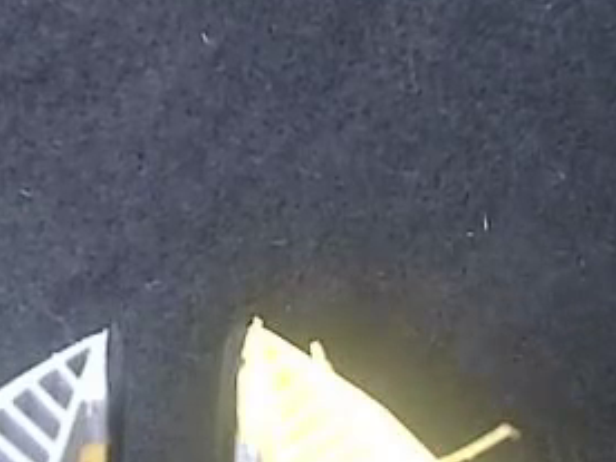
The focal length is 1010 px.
Query: How far is the spot at <480, 257> from me, looking through this camera, in cm? Just the number.
Result: 15.3
Query: What's the camera's distance to the spot at <190, 170>, in cm? Just the number.
Result: 15.0
Query: Between the spot at <326, 244> and the spot at <480, 257>, what's the distance, in cm? Just the number.
Result: 2.3
Query: From the viewpoint of this shot, is the spot at <326, 244> under 7 cm away?
Result: No
Query: So which is further, the spot at <226, 284> or the spot at <43, 429>?
Result: spot at <226, 284>
Query: Tell me the distance from the viewpoint to the spot at <385, 320>. Report lengths in cm. Just the number.
Result: 15.1
Query: How far away from the viewer does the spot at <130, 32> sit, in cm? Just the number.
Result: 15.0
